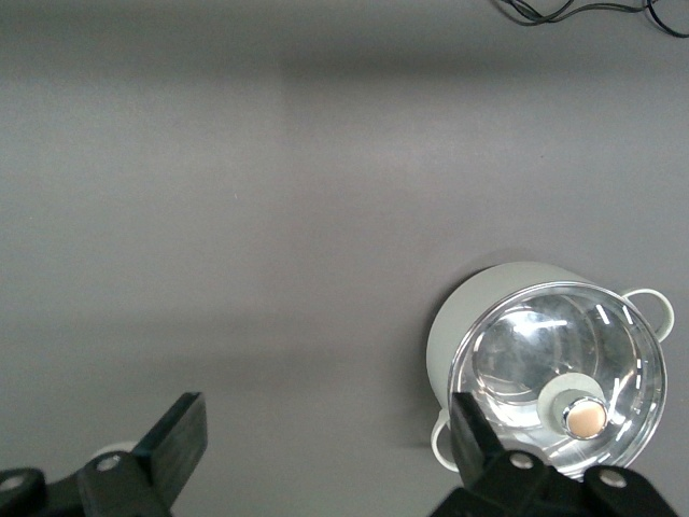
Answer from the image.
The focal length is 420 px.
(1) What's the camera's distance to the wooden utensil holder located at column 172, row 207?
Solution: I can't answer that: there isn't a wooden utensil holder in the photo.
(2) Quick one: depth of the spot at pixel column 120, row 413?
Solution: Roughly 0.591m from the viewpoint.
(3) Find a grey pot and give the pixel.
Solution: column 464, row 322
